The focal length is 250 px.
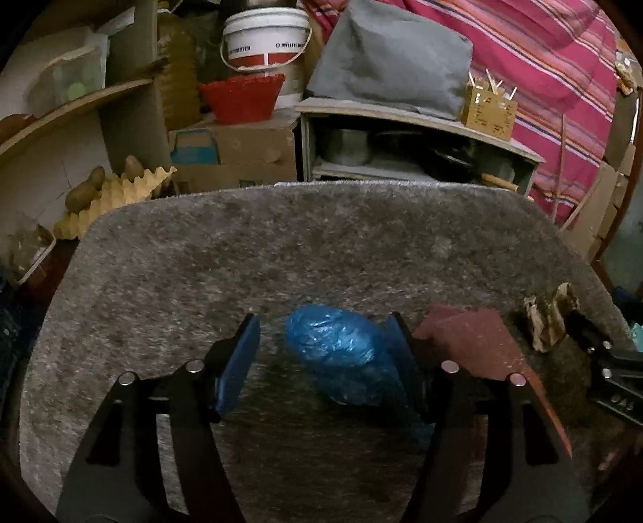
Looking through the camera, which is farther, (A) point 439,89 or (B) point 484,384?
(A) point 439,89

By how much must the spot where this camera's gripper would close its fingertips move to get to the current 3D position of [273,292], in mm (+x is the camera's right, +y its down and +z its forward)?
(-36, -8, 54)

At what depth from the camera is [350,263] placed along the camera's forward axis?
0.208 metres

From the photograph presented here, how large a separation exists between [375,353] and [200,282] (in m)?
0.148

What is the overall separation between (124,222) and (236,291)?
0.201m

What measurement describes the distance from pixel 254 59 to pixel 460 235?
75.7 centimetres

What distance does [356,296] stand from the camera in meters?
0.184

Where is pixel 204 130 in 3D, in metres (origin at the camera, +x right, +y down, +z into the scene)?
(-0.283, -0.306, 0.501)

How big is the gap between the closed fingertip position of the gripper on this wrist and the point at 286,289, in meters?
0.063

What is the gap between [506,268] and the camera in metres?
0.206

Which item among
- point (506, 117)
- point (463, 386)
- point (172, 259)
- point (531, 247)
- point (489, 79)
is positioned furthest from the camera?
point (506, 117)

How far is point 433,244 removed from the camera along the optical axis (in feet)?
0.754

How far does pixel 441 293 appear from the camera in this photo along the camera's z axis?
0.186m

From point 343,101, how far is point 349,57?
0.158 metres

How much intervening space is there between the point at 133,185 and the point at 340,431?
66.2 cm

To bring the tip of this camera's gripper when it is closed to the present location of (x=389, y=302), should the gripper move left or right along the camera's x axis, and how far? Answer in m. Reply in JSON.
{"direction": "right", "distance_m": 0.051}

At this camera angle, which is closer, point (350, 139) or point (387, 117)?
point (387, 117)

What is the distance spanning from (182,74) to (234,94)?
0.249m

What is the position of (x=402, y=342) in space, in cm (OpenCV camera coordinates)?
(3.3, 3.5, 9.2)

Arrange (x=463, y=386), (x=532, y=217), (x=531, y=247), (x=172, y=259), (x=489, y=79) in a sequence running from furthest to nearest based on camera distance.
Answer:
1. (x=489, y=79)
2. (x=532, y=217)
3. (x=531, y=247)
4. (x=172, y=259)
5. (x=463, y=386)

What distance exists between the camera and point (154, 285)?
0.589 feet

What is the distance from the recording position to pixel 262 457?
99 millimetres

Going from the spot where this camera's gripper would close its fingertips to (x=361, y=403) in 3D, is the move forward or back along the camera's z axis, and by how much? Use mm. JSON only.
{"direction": "back", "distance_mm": 18}

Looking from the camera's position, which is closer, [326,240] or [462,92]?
[326,240]

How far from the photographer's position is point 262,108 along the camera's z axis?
544 mm

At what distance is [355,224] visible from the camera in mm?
243

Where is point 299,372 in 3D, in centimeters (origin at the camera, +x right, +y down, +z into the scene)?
(-1.4, 7.0, 14.0)
